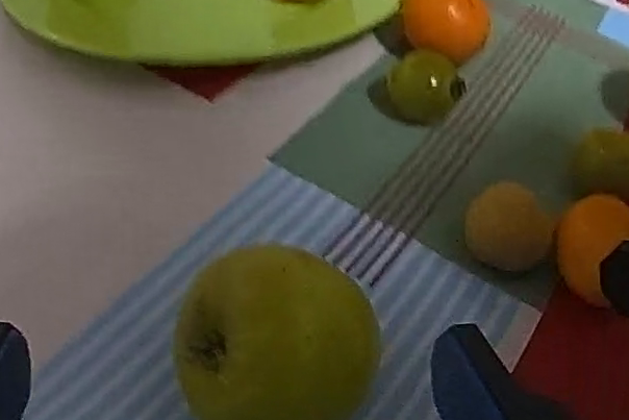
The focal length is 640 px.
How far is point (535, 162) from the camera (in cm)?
22.8
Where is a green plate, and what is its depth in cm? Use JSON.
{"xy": [155, 24], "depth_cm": 28.9}
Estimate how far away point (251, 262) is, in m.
0.144
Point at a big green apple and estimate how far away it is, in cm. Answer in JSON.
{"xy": [277, 344], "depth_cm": 12.9}
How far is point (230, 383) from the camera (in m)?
0.131
